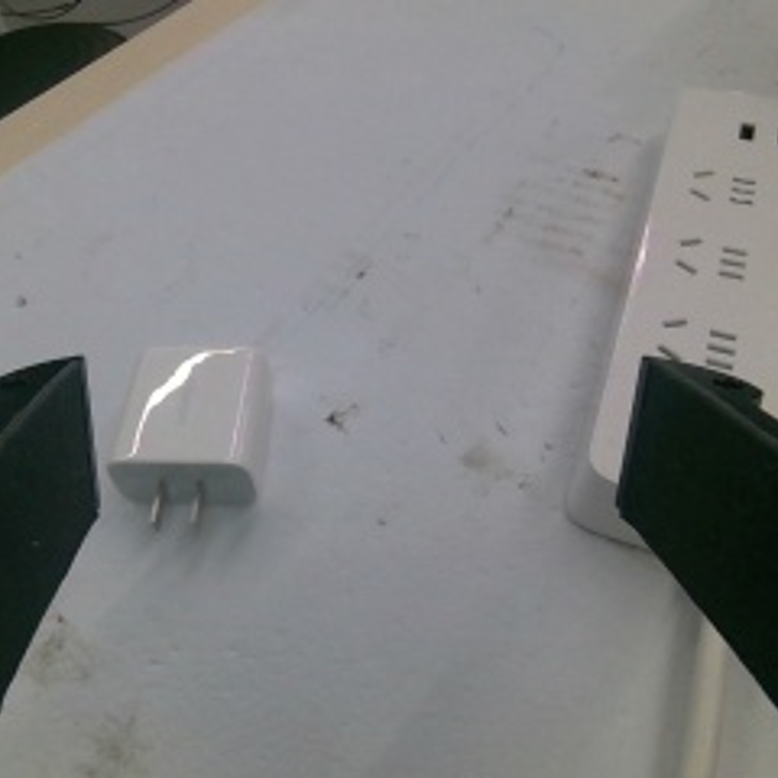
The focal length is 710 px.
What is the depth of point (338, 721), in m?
0.191
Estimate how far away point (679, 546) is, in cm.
8.9
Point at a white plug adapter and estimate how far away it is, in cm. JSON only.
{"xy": [192, 445], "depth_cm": 22.0}
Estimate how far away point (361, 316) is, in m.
0.284
